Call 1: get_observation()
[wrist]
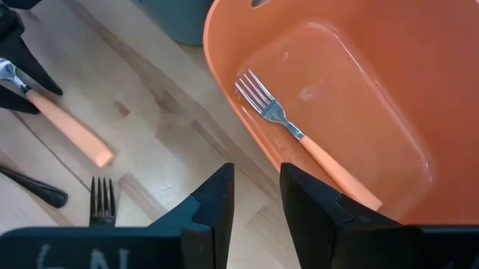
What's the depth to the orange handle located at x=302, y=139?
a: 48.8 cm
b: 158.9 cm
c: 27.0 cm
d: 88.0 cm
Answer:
c
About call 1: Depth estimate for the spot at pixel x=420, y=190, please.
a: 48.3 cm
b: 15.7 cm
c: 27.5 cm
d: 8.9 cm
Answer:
c
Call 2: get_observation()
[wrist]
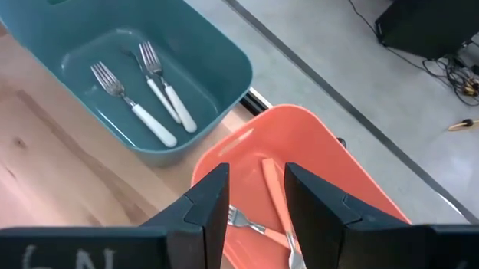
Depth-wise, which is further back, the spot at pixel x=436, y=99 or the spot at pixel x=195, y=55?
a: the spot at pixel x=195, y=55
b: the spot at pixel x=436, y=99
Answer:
b
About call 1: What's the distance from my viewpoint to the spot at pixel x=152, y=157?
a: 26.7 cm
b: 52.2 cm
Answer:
a
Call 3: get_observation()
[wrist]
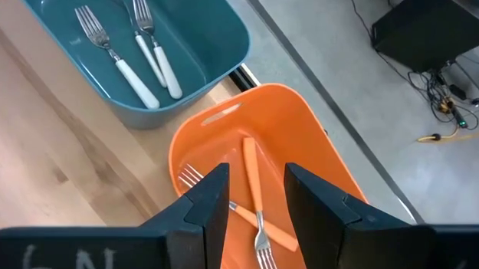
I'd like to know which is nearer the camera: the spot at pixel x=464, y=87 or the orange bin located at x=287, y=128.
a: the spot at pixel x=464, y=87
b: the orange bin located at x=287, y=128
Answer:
b
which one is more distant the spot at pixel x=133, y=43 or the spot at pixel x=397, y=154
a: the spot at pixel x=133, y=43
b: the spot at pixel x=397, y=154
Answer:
b
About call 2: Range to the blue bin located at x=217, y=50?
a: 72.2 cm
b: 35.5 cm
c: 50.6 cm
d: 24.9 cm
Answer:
b
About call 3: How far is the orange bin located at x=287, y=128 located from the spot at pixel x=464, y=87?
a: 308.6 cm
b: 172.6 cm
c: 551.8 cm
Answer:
a
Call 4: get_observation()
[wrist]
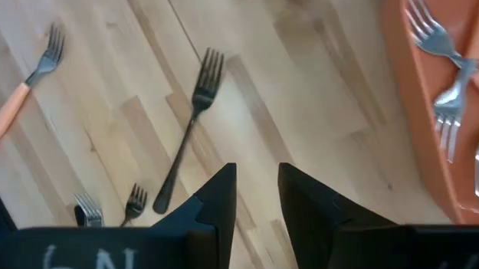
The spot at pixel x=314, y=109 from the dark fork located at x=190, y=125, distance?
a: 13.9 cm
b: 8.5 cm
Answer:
a
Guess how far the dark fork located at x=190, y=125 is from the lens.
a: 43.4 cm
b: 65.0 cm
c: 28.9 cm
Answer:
c
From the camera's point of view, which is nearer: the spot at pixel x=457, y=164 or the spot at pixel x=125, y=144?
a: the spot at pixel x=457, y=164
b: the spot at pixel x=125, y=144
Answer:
a
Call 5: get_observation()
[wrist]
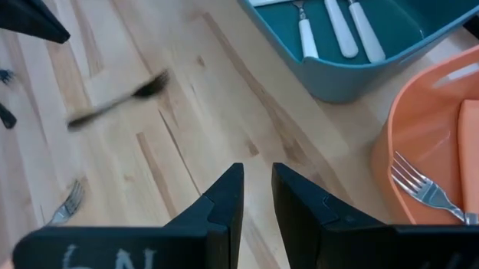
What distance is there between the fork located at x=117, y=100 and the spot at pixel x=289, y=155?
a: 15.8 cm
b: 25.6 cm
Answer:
b
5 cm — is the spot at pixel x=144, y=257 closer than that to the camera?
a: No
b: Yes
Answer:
b
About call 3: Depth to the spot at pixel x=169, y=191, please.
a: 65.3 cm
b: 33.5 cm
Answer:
b
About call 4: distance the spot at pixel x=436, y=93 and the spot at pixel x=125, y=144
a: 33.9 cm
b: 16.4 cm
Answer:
a
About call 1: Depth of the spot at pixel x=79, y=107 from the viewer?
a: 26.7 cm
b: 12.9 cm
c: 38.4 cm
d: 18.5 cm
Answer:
a
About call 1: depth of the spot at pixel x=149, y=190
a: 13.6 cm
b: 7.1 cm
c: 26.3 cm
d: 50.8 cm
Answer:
c
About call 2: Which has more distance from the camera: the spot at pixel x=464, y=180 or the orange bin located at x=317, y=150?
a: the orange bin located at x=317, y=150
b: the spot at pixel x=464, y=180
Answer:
b
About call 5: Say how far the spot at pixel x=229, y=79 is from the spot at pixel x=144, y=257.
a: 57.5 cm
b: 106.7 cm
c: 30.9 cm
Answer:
c
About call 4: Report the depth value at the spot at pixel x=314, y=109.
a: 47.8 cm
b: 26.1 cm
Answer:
b
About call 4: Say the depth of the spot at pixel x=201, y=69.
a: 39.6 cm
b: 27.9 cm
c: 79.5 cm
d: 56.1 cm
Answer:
b
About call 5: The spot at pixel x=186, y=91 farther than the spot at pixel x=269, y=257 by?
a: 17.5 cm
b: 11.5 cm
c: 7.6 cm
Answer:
c
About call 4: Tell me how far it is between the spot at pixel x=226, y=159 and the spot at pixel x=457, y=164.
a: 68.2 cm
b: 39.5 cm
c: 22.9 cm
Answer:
c
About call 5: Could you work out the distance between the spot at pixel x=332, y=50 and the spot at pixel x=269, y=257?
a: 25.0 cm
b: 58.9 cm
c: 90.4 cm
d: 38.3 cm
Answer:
a
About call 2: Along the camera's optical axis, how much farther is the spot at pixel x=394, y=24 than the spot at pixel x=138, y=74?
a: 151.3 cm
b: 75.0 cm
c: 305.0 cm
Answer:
a
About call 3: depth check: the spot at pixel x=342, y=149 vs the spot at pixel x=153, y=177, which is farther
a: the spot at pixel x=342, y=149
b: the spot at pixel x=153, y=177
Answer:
a
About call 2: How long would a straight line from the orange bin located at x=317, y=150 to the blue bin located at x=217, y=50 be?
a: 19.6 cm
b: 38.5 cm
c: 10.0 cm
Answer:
a
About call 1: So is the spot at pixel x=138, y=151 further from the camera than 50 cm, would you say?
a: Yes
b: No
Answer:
b
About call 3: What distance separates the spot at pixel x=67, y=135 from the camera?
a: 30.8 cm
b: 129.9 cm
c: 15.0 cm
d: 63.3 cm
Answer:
a
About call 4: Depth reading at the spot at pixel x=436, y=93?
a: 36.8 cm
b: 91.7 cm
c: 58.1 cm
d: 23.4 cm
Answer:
d
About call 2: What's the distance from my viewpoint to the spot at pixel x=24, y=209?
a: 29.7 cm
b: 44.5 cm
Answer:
a
